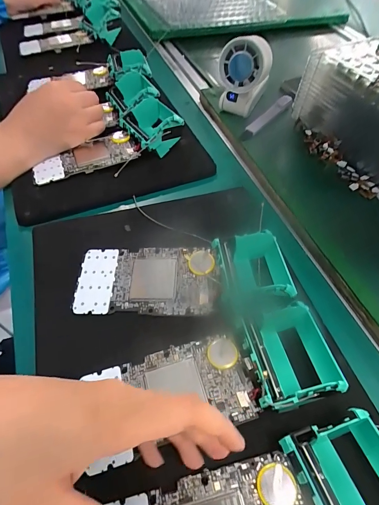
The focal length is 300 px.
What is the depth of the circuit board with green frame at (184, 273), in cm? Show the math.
Endpoints: (74, 290), (289, 273)
Physical size ≈ 19.4 cm
Size in the image = √((289 − 74)² + (290 − 273)²) = 216 px
Depth = focal length × physical size ÷ size in the image = 300 × 19.4 ÷ 216 = 26.9 cm
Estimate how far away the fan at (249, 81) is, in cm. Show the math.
Endpoints: (252, 35), (232, 114)
Physical size ≈ 11.4 cm
Size in the image = √((252 − 232)² + (114 − 35)²) = 81 px
Depth = focal length × physical size ÷ size in the image = 300 × 11.4 ÷ 81 = 42.2 cm
